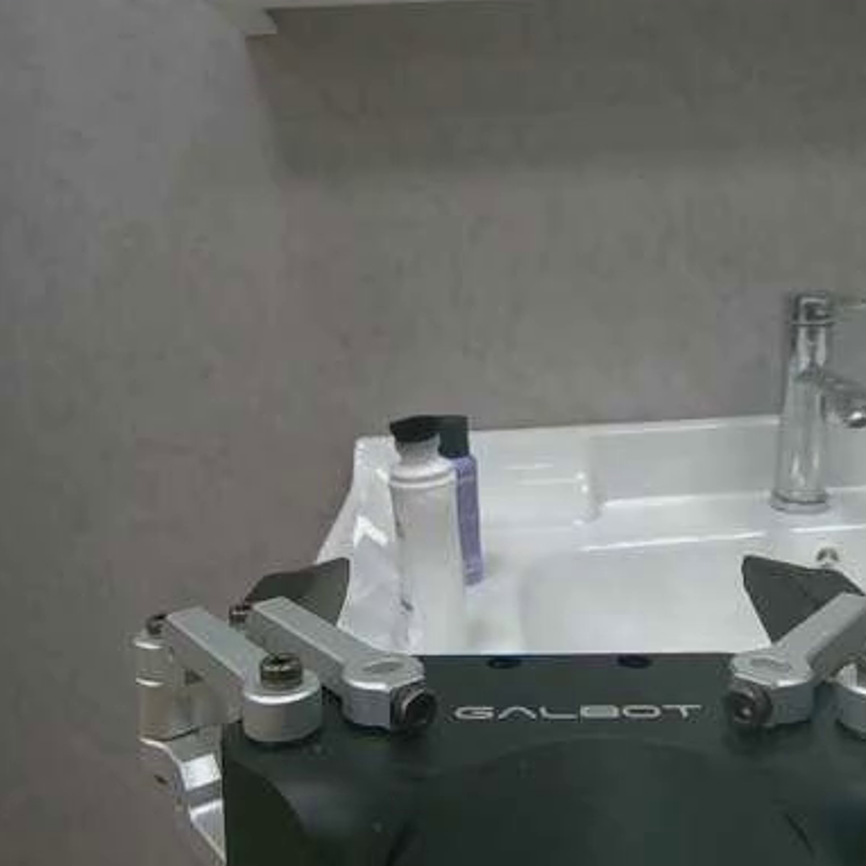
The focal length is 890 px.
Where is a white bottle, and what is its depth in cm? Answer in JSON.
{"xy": [420, 479], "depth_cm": 50.9}
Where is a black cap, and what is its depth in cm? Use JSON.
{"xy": [420, 422], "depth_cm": 52.1}
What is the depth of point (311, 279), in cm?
80.9
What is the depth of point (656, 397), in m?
0.839
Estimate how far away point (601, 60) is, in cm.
78.6
